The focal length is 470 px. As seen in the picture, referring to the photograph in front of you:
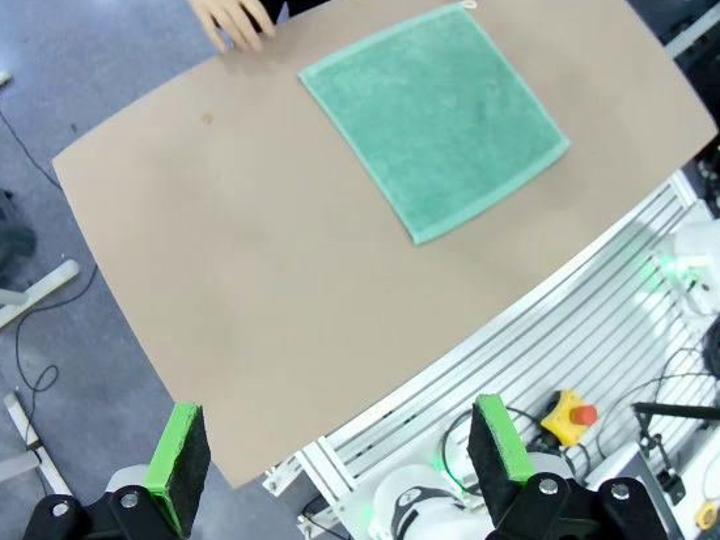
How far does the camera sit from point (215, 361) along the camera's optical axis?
635 mm

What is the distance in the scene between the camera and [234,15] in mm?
634

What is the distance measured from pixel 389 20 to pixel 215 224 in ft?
1.527

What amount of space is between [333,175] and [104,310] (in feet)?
3.860

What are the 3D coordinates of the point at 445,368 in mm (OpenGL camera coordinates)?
(150, -170, -807)

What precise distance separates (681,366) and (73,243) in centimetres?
187.1

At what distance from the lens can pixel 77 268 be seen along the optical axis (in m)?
1.460

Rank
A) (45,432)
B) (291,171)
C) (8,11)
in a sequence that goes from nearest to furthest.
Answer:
(291,171) < (45,432) < (8,11)

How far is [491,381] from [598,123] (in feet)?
1.684

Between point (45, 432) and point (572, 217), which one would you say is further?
point (45, 432)

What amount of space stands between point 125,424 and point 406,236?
126.5 cm

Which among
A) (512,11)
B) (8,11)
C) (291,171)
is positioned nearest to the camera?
(291,171)

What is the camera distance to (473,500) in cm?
71.1

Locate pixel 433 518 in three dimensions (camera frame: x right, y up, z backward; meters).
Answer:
(0.098, -0.319, -0.550)

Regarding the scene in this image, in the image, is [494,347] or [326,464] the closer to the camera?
[326,464]

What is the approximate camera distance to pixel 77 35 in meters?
1.609

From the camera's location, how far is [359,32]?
0.745 meters

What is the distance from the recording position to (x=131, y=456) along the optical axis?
1.404 meters

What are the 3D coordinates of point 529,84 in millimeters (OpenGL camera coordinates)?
(304, 331, -767)

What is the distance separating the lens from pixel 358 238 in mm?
686

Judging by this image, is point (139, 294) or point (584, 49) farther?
point (584, 49)

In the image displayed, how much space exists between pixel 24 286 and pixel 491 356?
63.31 inches

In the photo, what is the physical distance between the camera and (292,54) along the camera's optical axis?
72.5cm
